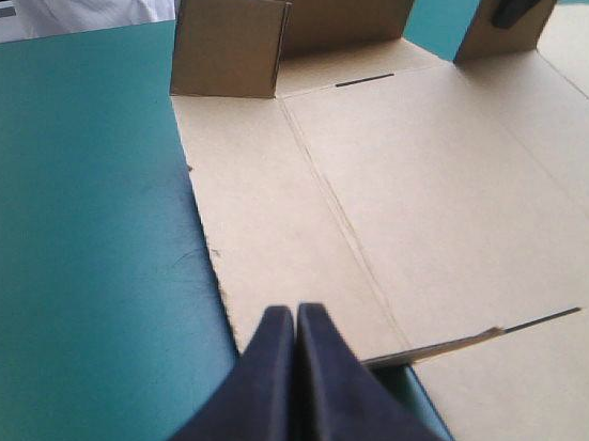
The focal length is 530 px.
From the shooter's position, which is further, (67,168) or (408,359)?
(67,168)

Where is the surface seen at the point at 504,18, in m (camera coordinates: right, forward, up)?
(0.185, 0.469, 0.179)

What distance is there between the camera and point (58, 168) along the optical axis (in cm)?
46.2

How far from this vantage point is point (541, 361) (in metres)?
0.309

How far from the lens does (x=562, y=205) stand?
0.384m

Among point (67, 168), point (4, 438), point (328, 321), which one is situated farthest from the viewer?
point (67, 168)

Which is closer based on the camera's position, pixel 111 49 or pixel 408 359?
pixel 408 359

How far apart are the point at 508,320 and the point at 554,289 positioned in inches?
1.73

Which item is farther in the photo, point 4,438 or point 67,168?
point 67,168

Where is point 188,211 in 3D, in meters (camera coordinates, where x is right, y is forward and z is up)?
(-0.083, 0.414, 0.007)

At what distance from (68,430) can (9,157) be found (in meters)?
0.290

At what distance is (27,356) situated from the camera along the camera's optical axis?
318 millimetres

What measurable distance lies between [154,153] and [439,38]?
392 mm

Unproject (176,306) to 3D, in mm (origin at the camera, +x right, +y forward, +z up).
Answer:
(-76, 343, -56)

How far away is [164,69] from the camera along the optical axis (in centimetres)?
60.6

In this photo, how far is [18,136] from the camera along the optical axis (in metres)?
0.502

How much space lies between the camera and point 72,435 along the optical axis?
282 mm

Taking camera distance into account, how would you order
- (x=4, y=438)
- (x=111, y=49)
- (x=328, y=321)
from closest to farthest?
1. (x=328, y=321)
2. (x=4, y=438)
3. (x=111, y=49)

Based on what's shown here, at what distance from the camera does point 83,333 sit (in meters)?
0.330

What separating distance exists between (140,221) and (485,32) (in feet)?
1.157

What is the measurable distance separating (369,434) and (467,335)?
25.2 centimetres

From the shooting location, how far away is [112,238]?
394 millimetres

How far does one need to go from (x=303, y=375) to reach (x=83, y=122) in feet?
1.598
